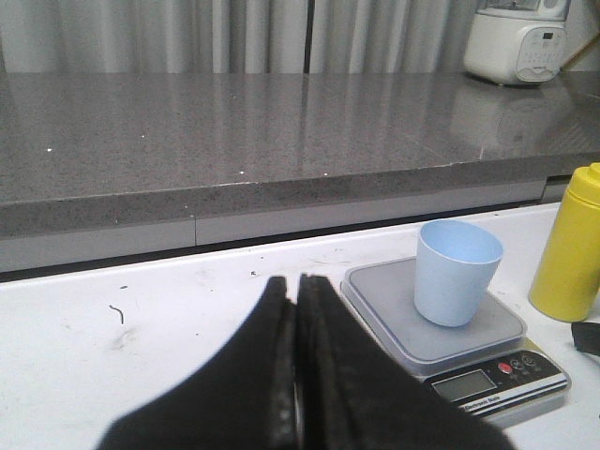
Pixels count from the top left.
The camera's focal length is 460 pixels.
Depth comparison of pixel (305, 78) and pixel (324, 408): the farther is pixel (305, 78).
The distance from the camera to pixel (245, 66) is 1.167 metres.
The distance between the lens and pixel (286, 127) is 0.778 metres.
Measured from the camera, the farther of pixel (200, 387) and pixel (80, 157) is pixel (80, 157).
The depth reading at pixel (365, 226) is 0.680 metres.
